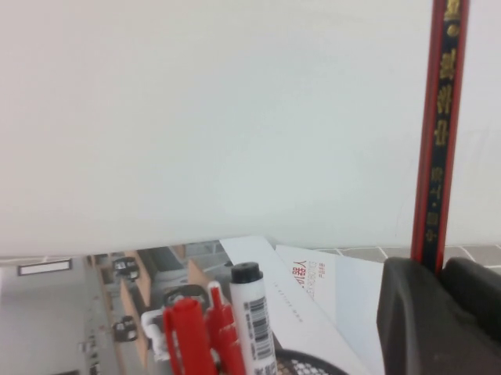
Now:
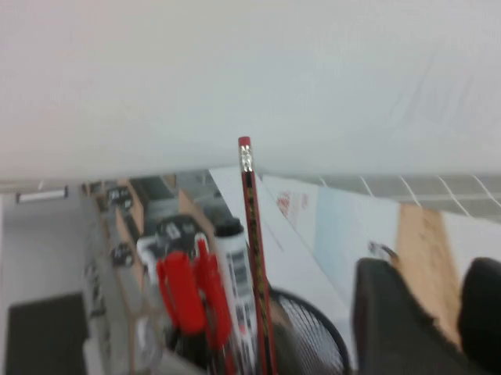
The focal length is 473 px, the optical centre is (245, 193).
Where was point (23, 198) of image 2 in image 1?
[24, 271]
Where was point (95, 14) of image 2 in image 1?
[107, 81]
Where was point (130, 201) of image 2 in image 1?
[136, 272]
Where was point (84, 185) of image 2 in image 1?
[89, 256]
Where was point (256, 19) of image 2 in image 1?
[265, 84]
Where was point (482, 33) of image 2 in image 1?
[492, 96]
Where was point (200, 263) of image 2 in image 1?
[213, 314]
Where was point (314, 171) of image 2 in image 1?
[329, 241]
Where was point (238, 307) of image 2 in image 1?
[257, 371]
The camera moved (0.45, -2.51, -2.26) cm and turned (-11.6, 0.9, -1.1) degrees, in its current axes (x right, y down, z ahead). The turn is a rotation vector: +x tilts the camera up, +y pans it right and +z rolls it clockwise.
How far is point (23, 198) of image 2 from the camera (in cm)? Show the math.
In image 1: (24, 271)
Lens distortion: small
With the camera's turn undone = (24, 271) rotated by (11.6, -0.9, 1.1) degrees = (17, 170)
Disparity in y = 170 - 198 = -28 px
Pixels from centre = 170 - 193 = -23 px
Depth = (focal length * move down - pixels from centre * move ahead) / disparity = (473 * (-2.51) - (-23) * (-2.26)) / (-28) = (-1187.23 - 51.98) / (-28) = -1239.21 / (-28) = 44.3 cm
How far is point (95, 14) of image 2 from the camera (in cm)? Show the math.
In image 1: (107, 81)
Lens distortion: small
With the camera's turn undone = (107, 81) rotated by (11.6, -0.9, 1.1) degrees = (92, -31)
Disparity in y = -31 - 14 = -45 px
Pixels from centre = -31 - 193 = -224 px
Depth = (focal length * move down - pixels from centre * move ahead) / disparity = (473 * (-2.51) - (-224) * (-2.26)) / (-45) = (-1187.23 - 506.24) / (-45) = -1693.47 / (-45) = 37.6 cm
